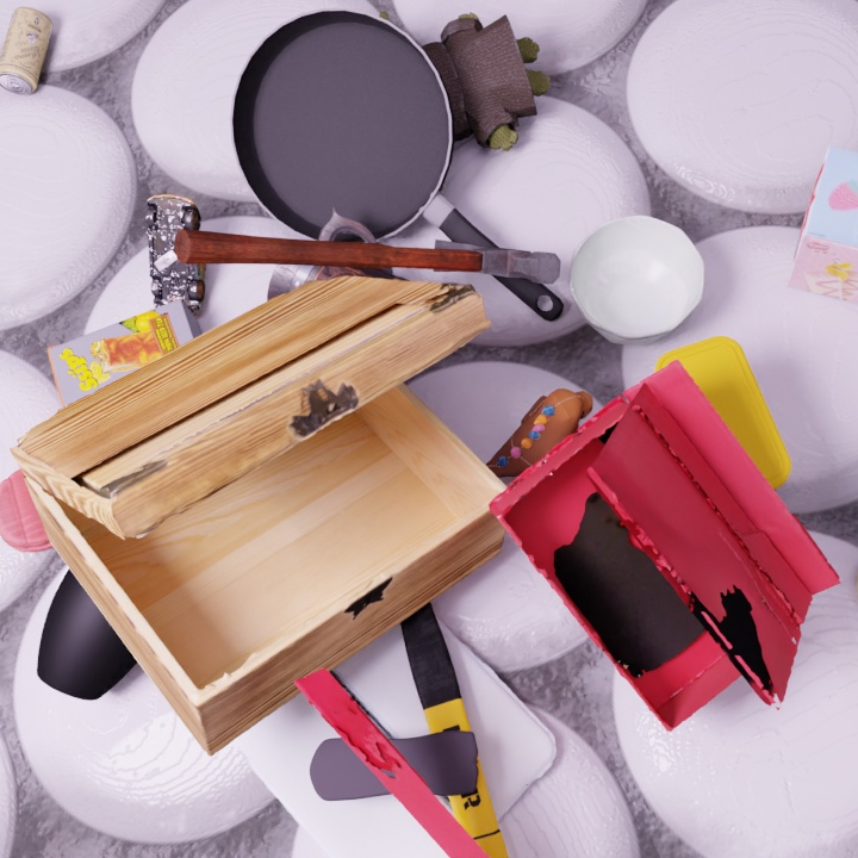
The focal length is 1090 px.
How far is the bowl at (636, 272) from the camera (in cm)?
95.9
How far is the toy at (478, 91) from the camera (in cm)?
102.9
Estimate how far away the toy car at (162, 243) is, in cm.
99.6
